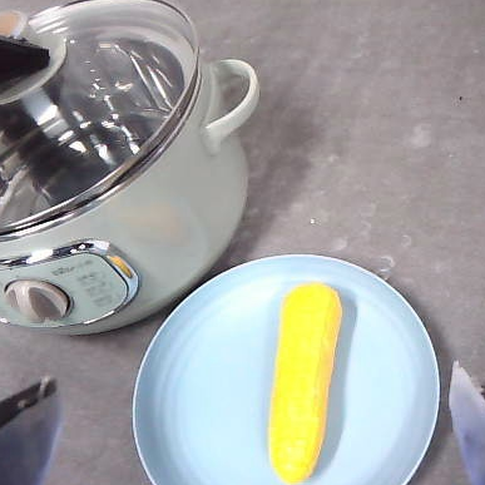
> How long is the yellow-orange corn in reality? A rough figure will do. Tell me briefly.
Maybe 5 inches.
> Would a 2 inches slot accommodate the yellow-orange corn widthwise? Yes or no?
Yes
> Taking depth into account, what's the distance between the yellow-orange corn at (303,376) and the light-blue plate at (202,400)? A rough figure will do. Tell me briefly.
Estimated: 3 inches.
